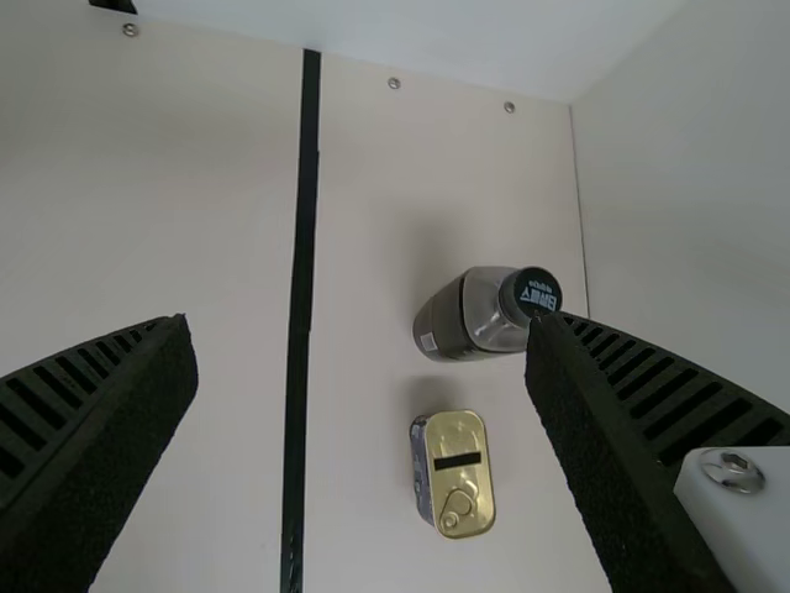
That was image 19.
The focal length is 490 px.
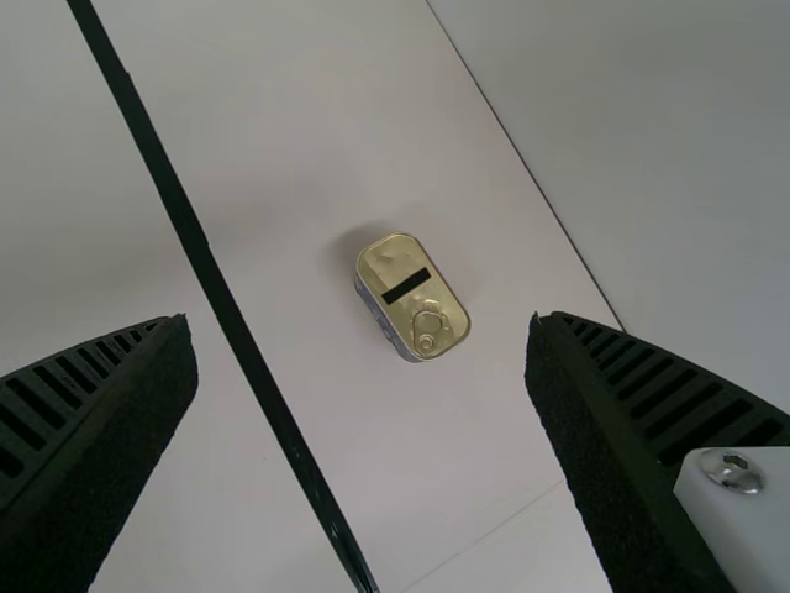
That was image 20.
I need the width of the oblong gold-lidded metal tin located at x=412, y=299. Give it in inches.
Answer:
Around 2.4 inches
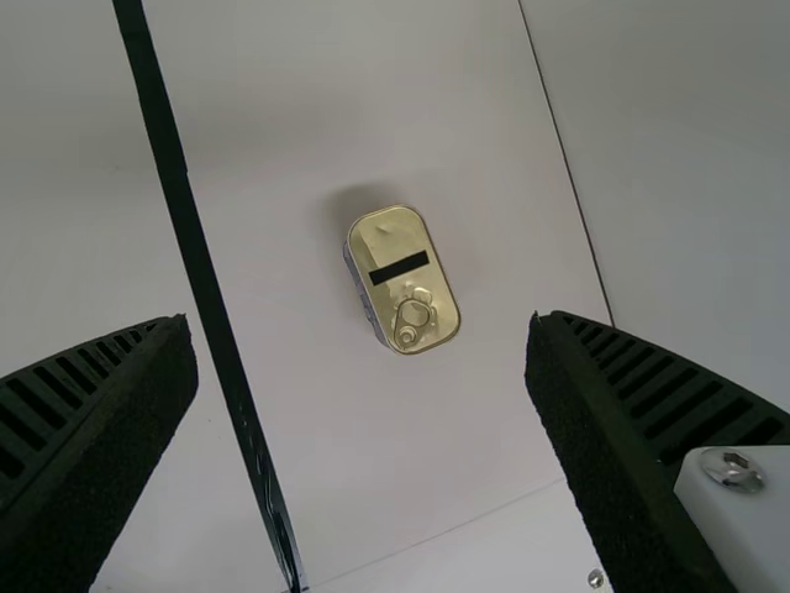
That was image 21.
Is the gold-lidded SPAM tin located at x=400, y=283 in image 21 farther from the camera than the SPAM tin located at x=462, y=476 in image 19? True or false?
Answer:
False
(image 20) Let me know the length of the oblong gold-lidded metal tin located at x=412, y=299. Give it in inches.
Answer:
Around 3.9 inches
